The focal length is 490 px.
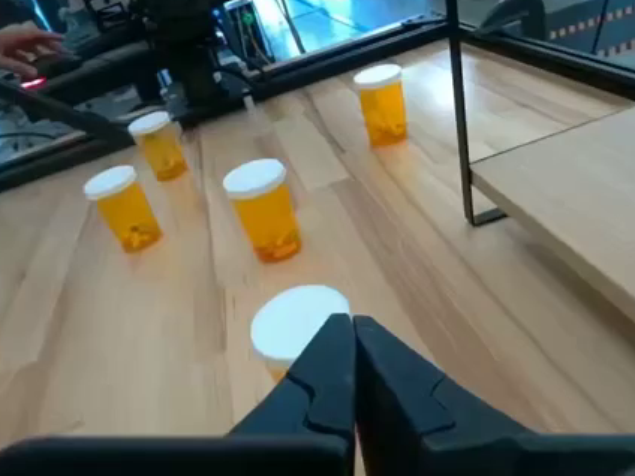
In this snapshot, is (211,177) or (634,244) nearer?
(634,244)

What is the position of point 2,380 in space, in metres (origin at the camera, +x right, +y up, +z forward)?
(-0.221, -0.100, 0.331)

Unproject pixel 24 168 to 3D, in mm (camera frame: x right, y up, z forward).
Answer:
(-422, 100, 689)

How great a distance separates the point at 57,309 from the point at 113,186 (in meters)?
0.11

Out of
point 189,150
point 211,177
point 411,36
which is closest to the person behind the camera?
point 211,177

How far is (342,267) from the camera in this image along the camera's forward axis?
0.34 meters

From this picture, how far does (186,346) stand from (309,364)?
255mm

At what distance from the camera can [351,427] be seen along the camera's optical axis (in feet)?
0.20

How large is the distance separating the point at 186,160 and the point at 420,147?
288mm

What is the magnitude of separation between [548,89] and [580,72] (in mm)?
34

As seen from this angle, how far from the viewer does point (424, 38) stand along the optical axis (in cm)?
73.2

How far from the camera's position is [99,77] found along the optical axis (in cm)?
100.4

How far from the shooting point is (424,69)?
0.64 m

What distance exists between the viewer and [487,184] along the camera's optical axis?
0.30m

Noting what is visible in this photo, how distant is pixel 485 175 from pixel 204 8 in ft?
1.52

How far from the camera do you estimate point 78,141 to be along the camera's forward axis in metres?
0.72

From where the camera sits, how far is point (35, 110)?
2.120 ft

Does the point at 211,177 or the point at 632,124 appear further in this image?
the point at 211,177

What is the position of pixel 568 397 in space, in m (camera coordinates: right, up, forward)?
(0.115, -0.073, 0.220)

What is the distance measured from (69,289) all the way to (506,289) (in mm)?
349

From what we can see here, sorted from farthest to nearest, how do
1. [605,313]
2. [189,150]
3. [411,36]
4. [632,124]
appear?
[411,36] → [189,150] → [632,124] → [605,313]

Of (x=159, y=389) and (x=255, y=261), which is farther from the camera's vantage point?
(x=255, y=261)

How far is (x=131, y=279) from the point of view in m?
0.40
